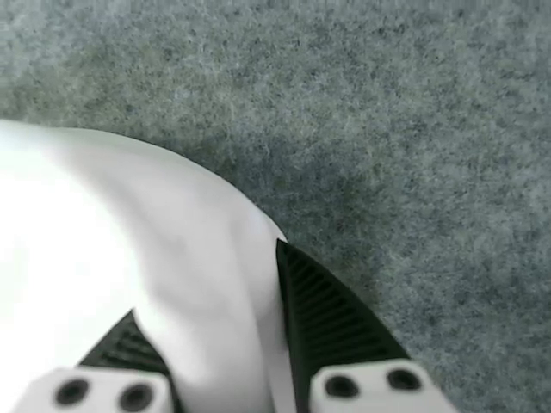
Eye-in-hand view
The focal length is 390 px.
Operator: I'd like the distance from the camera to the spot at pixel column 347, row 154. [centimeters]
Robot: 14.1 cm.
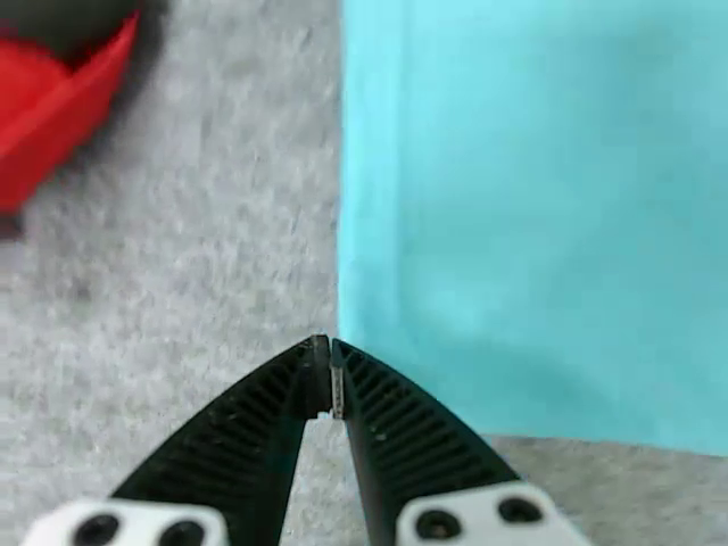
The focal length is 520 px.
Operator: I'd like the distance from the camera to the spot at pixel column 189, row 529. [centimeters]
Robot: 7.1 cm.
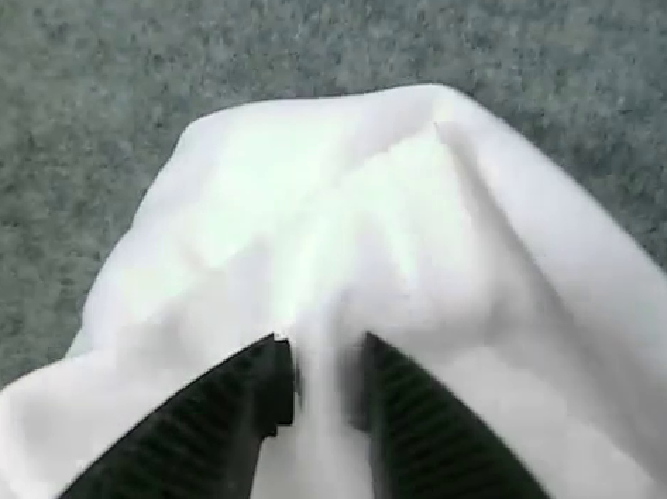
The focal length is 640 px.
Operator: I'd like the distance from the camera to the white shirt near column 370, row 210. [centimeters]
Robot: 14.4 cm.
